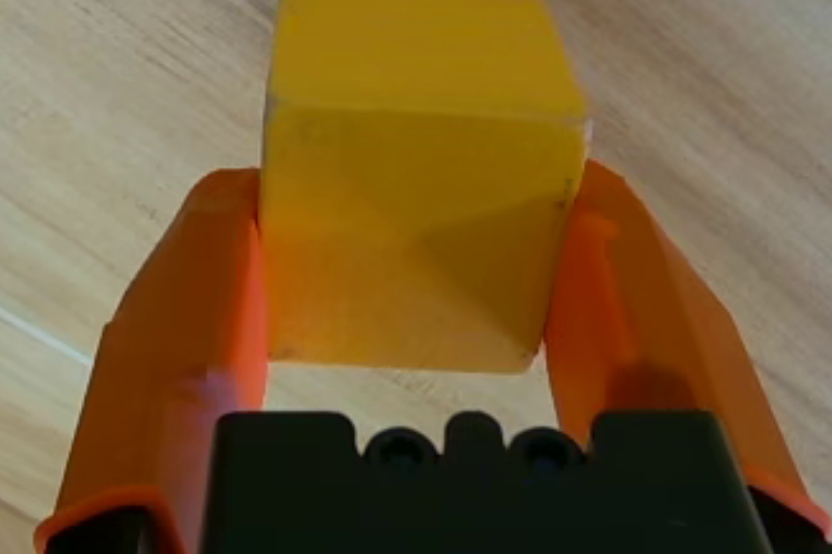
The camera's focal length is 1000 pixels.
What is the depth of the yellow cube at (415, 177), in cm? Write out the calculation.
Real span ~ 3.8 cm
Opposite edges: (265, 167), (575, 188)
Span in the image = sqrt((575 - 265)**2 + (188 - 167)**2) = 311 px
Depth = focal length * real span / span in the image = 1000 * 3.8 / 311 = 12.2 cm
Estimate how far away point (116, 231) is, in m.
0.205
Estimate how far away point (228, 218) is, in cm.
12.5
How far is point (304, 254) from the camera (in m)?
0.129
